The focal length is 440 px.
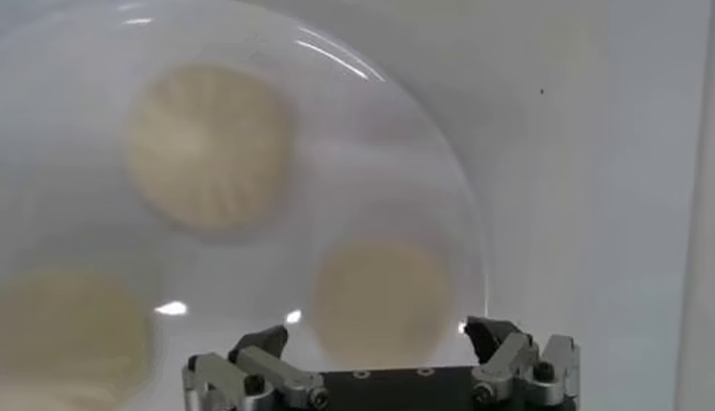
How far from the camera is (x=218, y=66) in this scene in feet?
0.76

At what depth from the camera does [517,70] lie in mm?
306

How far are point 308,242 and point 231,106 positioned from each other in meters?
0.08

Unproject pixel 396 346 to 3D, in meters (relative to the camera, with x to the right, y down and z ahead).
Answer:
(0.023, 0.085, 0.262)

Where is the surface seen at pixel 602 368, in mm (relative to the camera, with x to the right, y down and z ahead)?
(182, 121, 320)

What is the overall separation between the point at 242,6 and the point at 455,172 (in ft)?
0.49

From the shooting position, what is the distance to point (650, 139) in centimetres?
33.9

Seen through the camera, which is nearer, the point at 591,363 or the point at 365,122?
the point at 365,122

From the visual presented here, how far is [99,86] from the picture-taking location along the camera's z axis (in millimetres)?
216

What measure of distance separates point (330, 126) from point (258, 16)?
2.66 inches

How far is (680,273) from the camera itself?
34.5 cm

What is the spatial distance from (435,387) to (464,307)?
0.13m

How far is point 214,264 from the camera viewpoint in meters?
0.23

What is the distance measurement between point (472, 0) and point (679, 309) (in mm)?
286

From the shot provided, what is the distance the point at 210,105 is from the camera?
0.23 m

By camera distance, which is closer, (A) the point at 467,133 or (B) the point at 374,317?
(B) the point at 374,317

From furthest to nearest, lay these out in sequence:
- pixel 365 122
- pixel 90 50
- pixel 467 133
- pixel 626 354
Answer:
pixel 626 354, pixel 467 133, pixel 365 122, pixel 90 50

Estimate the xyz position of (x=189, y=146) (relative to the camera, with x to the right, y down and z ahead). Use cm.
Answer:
(-8.8, -3.1, 23.2)

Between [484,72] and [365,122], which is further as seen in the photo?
[484,72]

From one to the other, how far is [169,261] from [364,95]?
14.0cm

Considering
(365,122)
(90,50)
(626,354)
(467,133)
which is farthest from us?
(626,354)

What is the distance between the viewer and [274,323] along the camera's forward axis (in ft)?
0.80

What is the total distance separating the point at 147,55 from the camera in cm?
22.2
